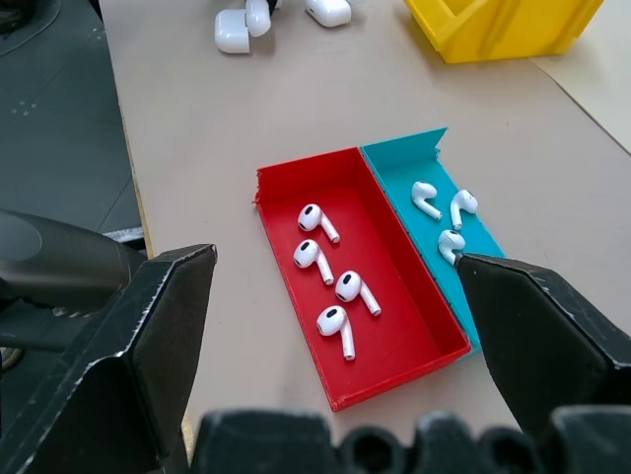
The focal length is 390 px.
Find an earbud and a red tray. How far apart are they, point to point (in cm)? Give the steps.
Earbud: pixel (349, 286), depth ≈ 22.7 cm
Red tray: pixel (415, 338), depth ≈ 22.3 cm
Offset in the image plane ≈ 4.7 cm
Depth offset = 22.7 - 22.3 = 0.4 cm
Straight-line distance = √(offset in the image plane² + depth offset²) = √(4.7² + 0.4²) = 4.7 cm
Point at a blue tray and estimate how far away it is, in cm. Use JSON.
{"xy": [406, 160], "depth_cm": 29.4}
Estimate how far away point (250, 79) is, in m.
0.345
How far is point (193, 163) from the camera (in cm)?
28.8
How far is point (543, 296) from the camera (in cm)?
6.9
